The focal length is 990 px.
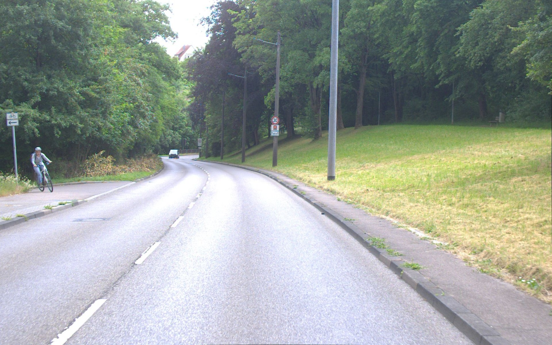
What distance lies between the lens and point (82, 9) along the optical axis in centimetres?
4515

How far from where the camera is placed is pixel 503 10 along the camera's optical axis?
57.6 meters

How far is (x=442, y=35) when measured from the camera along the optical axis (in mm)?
74363

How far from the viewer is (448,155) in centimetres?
4130

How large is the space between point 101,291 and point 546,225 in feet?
25.6

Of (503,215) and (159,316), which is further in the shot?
(503,215)

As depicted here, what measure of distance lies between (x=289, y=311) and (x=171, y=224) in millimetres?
10547

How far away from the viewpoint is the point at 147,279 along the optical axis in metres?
11.7

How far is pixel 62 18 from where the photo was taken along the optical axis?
44494 mm

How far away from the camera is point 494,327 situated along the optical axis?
27.1ft

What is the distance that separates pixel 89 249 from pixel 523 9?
142ft

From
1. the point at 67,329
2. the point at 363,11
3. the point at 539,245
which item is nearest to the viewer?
the point at 67,329

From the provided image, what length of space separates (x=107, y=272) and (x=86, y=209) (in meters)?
13.7

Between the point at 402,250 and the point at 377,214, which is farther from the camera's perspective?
the point at 377,214

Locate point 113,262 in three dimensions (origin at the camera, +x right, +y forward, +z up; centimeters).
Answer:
(-220, 1343, -126)

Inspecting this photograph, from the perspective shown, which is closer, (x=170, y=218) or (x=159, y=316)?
(x=159, y=316)

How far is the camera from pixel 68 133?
45.0 meters

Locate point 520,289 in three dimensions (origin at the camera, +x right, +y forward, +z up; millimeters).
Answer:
(2535, 10124, -1234)

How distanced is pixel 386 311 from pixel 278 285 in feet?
6.48

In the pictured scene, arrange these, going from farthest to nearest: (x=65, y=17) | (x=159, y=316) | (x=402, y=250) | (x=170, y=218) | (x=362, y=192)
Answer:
(x=65, y=17) → (x=362, y=192) → (x=170, y=218) → (x=402, y=250) → (x=159, y=316)

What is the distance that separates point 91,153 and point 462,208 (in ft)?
124

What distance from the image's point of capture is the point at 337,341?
8001mm

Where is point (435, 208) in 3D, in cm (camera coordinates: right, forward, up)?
(334, 2038, -81)
